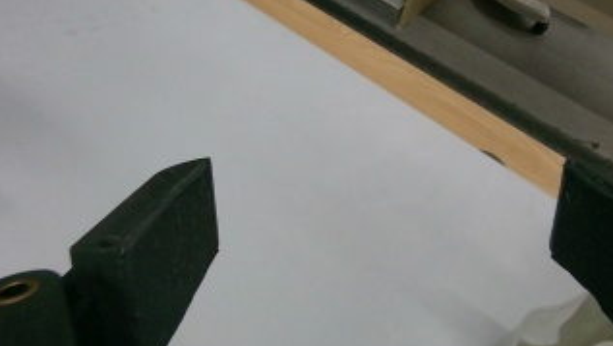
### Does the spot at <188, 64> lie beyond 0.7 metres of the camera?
no

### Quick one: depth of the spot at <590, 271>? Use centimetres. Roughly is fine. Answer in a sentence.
From where the picture was taken, the spot at <590, 271> is about 8 centimetres away.

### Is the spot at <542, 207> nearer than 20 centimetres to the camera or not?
no

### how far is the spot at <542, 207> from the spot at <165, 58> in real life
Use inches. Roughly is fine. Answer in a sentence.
Between the spot at <165, 58> and the spot at <542, 207>, the distance is 16 inches.

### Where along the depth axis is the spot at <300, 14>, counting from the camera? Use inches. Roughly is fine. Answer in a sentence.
From where the picture was taken, the spot at <300, 14> is about 22 inches away.

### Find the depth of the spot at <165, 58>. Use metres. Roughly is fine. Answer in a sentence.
Looking through the camera, the spot at <165, 58> is about 0.45 metres away.

